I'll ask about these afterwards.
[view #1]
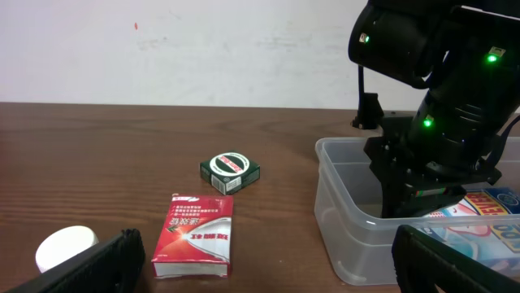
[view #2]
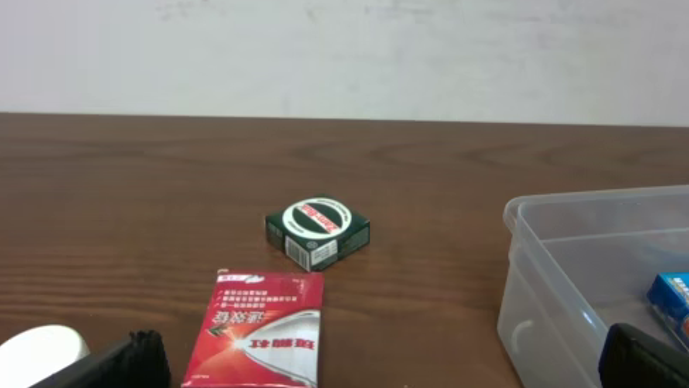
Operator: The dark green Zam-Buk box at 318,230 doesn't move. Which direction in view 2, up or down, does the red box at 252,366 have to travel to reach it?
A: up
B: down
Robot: A
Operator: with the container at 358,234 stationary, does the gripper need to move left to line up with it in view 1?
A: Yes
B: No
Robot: B
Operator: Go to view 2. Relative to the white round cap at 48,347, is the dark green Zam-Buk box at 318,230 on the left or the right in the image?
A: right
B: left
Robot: A
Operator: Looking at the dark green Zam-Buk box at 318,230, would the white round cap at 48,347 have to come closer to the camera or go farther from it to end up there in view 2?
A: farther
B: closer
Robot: A
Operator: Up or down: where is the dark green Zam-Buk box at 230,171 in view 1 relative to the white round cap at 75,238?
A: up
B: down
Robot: A
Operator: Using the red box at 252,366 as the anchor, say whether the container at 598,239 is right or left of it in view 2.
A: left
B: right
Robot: B
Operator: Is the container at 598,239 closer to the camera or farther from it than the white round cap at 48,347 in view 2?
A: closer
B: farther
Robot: B
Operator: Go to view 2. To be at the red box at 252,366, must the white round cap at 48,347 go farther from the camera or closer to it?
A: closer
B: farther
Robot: B
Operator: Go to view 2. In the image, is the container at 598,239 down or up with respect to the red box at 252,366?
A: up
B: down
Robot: A
